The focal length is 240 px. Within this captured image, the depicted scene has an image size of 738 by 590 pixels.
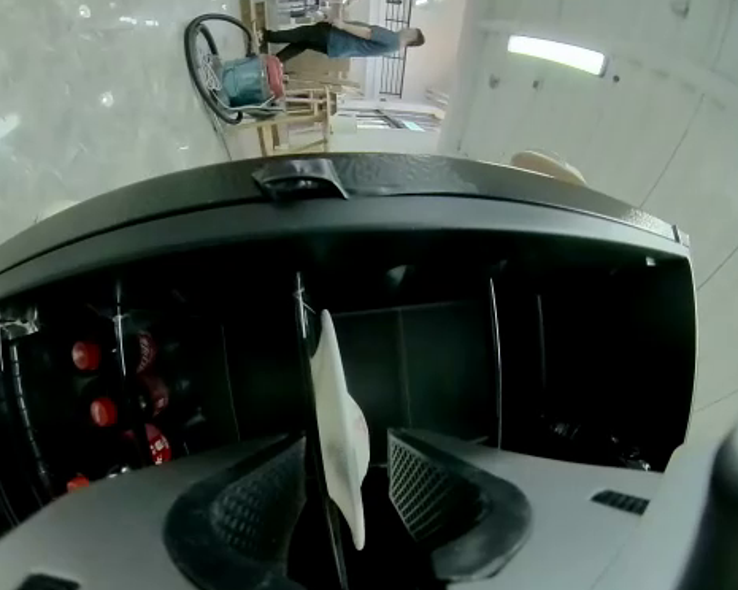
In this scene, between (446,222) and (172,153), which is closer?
(446,222)

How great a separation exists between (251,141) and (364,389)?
99.56 inches

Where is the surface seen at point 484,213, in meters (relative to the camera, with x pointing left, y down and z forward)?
(-0.048, -0.034, 0.094)

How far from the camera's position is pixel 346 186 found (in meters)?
0.082

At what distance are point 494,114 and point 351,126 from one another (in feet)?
6.891

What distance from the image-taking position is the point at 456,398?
0.401 m

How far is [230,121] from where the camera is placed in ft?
3.805

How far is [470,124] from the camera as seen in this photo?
9.771ft

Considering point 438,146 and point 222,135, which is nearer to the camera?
point 222,135

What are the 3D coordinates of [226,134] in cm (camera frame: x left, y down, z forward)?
(89.2, -106.2, 126.0)

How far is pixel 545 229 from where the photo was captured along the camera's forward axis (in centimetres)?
10.2

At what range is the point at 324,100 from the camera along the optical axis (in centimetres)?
285.0

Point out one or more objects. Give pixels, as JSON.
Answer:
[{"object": "plate", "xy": [340, 425]}]

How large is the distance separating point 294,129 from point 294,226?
393.3 cm

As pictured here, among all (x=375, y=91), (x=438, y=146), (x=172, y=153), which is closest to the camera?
(x=172, y=153)

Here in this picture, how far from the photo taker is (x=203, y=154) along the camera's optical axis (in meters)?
0.982

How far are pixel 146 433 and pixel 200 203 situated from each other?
29.4 cm

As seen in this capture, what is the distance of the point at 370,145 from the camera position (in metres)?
3.544
